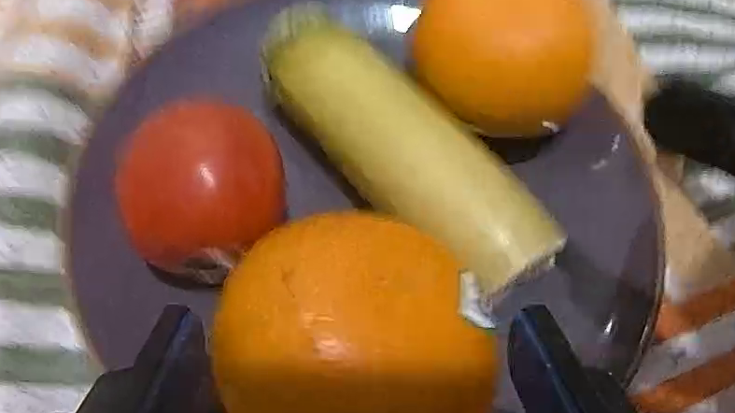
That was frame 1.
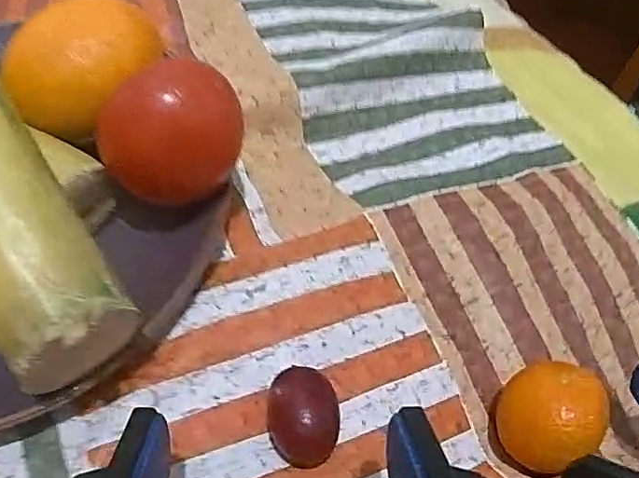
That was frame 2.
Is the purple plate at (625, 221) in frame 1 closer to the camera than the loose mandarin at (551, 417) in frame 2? No.
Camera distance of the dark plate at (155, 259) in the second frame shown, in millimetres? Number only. 180
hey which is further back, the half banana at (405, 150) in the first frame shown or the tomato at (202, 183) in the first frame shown half banana
